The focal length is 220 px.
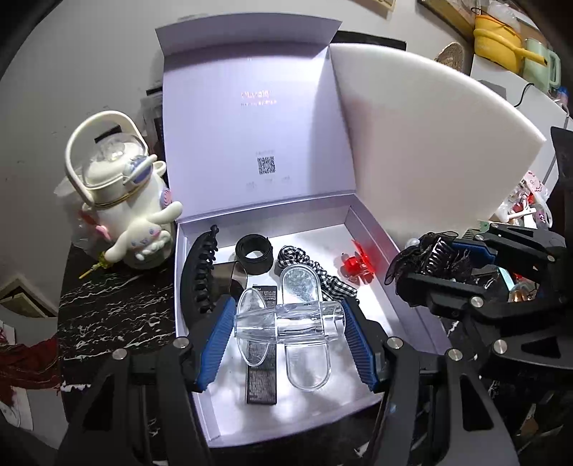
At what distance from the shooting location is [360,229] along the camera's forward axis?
0.272 metres

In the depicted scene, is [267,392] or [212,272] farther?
[212,272]

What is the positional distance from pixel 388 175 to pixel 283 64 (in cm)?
19.2

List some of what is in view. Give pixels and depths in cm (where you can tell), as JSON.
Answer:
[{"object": "checked scrunchie", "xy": [322, 272]}, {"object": "half-filled lilac cardboard box", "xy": [372, 228], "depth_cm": 24.8}, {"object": "flat black strip", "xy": [262, 376], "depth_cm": 16.1}, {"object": "black ring", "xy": [254, 249]}, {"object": "clear plastic hair clip", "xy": [286, 319]}, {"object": "red clip", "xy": [357, 262], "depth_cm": 24.1}]

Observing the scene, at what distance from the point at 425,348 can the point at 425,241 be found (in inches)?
5.19

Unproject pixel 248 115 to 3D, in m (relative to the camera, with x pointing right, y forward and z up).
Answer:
(-0.043, 0.217, 0.144)

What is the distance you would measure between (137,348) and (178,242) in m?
0.132

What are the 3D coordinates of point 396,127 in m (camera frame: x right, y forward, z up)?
(0.120, 0.193, 0.124)

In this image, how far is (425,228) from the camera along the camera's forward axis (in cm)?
24.7

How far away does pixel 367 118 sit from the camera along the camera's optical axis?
0.214m

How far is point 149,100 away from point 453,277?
0.351 m

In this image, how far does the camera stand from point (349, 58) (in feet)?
0.628

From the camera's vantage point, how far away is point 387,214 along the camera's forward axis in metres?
0.260

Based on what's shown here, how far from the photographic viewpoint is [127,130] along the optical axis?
6.81 inches

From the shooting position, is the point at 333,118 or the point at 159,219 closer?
the point at 159,219

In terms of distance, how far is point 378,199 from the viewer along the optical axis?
258mm

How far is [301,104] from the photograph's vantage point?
0.746 feet
